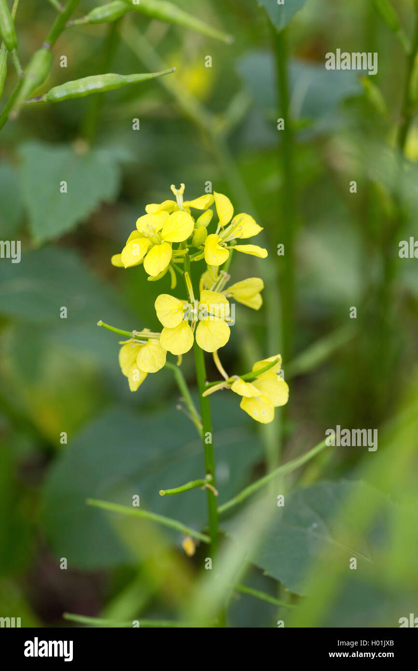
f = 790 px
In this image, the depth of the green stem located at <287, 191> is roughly 23.5 cm.
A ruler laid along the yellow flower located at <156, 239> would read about 1.5 cm.
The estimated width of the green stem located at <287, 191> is 0.3 cm.
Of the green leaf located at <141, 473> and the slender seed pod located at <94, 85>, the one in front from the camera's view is the slender seed pod.
